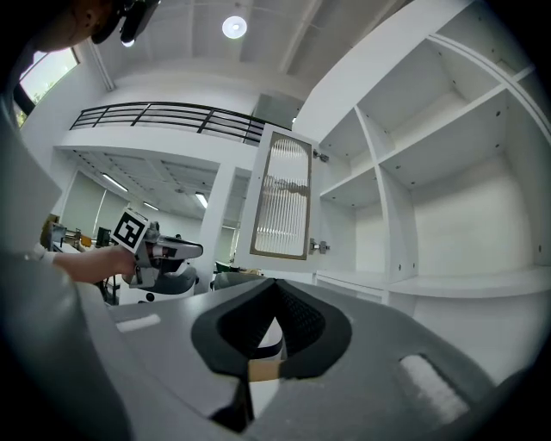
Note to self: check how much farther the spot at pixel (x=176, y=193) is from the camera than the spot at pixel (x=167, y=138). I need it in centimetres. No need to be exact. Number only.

153

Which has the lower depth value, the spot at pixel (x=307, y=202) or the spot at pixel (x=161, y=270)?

spot at pixel (x=161, y=270)

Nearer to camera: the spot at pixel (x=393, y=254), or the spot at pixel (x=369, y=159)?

spot at pixel (x=393, y=254)

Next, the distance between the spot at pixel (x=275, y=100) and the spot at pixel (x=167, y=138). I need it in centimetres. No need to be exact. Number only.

241

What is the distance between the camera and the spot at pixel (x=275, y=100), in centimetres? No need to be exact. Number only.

239

